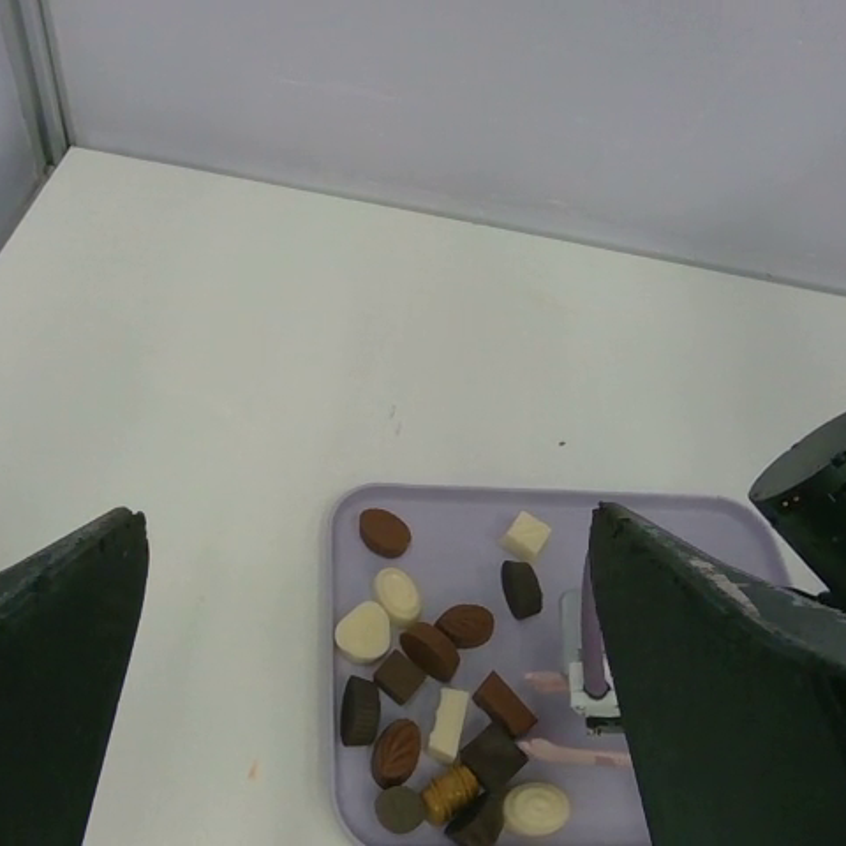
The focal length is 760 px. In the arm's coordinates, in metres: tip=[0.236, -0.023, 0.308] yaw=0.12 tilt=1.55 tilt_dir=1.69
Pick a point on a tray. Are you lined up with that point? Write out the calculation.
Tray: pixel (446, 499)
Where the gripper would land if it went straight down: (296, 825)
Error right in the image ≈ 0.090 m
Error up in the image ≈ 0.200 m
Image right, in the arm's axes = (cos(yaw), sin(yaw)) = (cos(0.12), sin(0.12)) = (0.993, 0.120)
Image up, in the arm's axes = (-sin(yaw), cos(yaw)) = (-0.120, 0.993)
Move = error right × image right + error up × image up = 0.090 × (0.993, 0.120) + 0.200 × (-0.120, 0.993) = (0.065, 0.209) m
Target = tip + move = (0.236, -0.023) + (0.065, 0.209) = (0.301, 0.186) m
Distance to move = √(0.065² + 0.209²) = 0.219 m
Lined up (within 0.02 m)? 0.219 ≥ 0.02, so no
